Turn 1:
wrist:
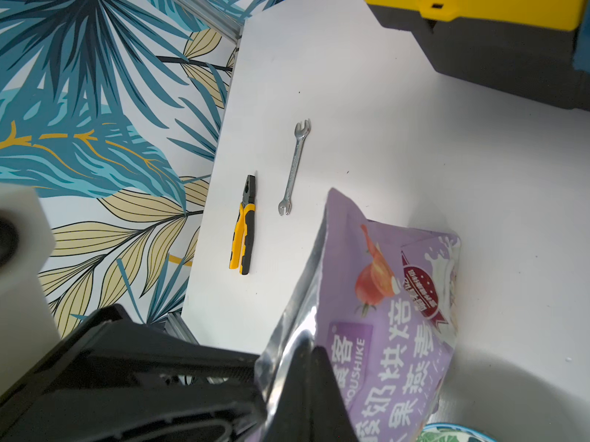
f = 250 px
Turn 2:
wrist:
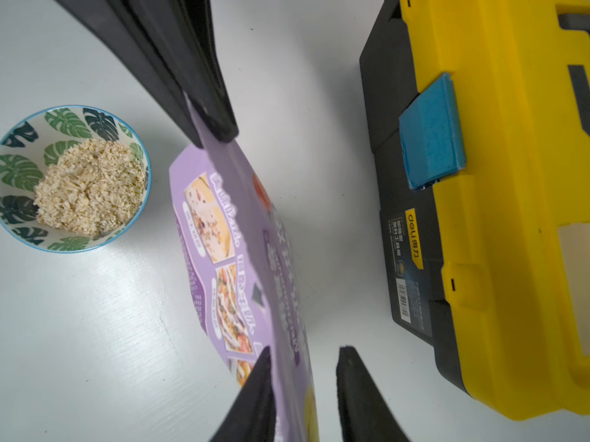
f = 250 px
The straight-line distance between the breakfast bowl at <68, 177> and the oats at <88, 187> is 0.7 inches.
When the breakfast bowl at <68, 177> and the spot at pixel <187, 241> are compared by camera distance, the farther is the breakfast bowl at <68, 177>.
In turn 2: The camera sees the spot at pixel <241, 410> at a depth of 2.6 inches.
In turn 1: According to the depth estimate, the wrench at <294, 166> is 16.3 inches from the camera.
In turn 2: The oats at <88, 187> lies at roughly 9.4 inches from the camera.
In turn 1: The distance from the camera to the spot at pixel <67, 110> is 19.5 inches.
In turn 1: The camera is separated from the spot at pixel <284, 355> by 3.9 inches.
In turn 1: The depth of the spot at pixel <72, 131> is 20.0 inches.
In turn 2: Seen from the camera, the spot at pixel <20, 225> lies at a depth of 8.7 inches.
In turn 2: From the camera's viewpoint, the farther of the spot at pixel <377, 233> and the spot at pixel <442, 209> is the spot at pixel <377, 233>.
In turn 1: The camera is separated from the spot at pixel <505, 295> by 8.3 inches.
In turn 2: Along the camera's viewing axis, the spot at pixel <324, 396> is 11.1 inches out.
